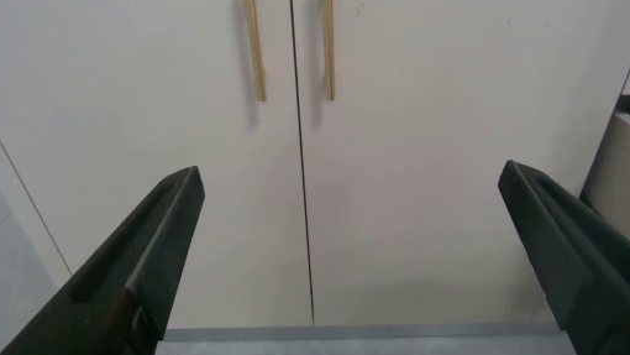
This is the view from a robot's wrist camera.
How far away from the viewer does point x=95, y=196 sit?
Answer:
55.1 cm
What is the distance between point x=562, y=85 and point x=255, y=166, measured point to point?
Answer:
38.0 cm
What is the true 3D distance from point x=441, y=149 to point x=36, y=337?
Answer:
49.0 cm
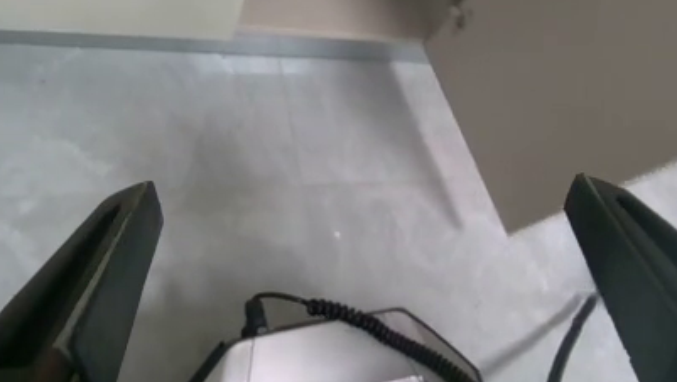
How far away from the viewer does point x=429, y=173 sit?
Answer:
108.2 cm
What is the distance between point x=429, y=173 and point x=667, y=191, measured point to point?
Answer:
65.2 cm
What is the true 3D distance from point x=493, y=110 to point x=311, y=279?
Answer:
40.4 cm
